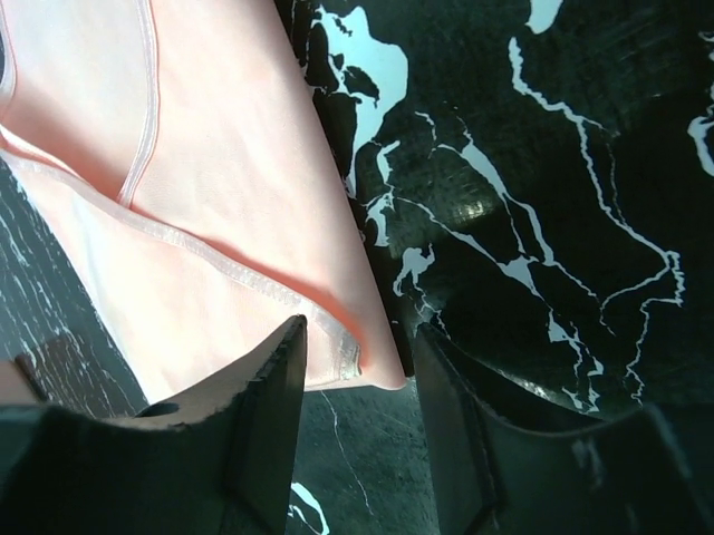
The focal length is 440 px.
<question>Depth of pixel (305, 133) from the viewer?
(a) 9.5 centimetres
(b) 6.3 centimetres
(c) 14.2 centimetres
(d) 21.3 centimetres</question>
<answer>c</answer>
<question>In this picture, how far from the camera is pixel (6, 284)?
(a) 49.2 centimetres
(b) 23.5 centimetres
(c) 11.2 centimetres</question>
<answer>a</answer>
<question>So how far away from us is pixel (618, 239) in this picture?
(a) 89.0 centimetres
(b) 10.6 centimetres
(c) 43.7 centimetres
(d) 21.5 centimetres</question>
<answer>b</answer>
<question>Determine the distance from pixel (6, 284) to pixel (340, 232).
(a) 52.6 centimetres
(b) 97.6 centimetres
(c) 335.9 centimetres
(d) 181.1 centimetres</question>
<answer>a</answer>
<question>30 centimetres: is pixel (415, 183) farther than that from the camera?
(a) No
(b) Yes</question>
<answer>a</answer>
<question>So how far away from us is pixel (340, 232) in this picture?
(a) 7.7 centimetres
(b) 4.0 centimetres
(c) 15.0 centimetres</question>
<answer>c</answer>
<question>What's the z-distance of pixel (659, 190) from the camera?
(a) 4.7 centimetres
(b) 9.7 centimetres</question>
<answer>b</answer>
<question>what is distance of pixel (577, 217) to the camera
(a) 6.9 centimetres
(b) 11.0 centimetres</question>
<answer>b</answer>
